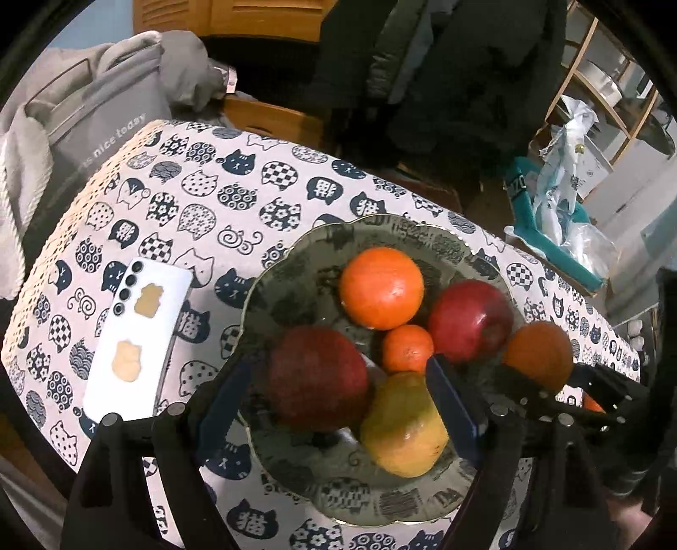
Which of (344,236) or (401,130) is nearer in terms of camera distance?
(344,236)

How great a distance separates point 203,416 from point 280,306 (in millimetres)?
153

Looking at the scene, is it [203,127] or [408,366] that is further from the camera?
[203,127]

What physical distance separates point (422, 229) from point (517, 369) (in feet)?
0.515

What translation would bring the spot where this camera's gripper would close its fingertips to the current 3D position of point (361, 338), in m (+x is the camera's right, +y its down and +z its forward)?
(0.022, 0.011, 0.088)

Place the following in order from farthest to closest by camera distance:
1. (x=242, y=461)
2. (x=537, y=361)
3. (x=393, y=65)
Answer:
(x=393, y=65)
(x=242, y=461)
(x=537, y=361)

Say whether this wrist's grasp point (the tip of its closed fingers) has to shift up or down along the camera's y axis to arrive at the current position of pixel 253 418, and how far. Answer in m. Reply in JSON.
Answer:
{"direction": "down", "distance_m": 0.050}

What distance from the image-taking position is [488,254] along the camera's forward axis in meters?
0.271

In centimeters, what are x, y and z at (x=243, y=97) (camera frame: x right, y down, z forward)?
(-27.5, -56.0, 58.5)

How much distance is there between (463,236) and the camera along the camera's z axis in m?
0.270

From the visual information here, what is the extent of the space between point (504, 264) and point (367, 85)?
392 millimetres

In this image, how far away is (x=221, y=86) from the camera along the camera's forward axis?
491 millimetres

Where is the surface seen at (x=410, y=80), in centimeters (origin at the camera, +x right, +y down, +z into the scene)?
(12.5, -34.8, 32.6)

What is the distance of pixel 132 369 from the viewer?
0.153 metres

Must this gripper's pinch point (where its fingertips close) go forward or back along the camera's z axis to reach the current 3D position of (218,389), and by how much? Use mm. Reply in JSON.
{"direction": "back", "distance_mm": 50}

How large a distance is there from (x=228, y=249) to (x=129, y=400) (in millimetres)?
163

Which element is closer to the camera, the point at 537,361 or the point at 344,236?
the point at 537,361

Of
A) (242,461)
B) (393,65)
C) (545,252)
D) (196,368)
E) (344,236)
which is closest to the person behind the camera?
(242,461)

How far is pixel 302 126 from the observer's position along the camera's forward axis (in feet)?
1.915

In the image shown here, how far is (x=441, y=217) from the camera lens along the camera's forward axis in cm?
27.1

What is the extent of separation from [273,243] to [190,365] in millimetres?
134

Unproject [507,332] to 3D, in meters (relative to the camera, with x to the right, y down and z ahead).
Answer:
(0.132, 0.036, 0.167)

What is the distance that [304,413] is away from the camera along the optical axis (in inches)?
5.43

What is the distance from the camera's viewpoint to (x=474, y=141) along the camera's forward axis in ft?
1.432

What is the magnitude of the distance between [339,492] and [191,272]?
22.3cm

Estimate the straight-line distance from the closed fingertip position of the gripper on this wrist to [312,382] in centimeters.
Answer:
2.6

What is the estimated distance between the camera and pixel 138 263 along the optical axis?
7.53 inches
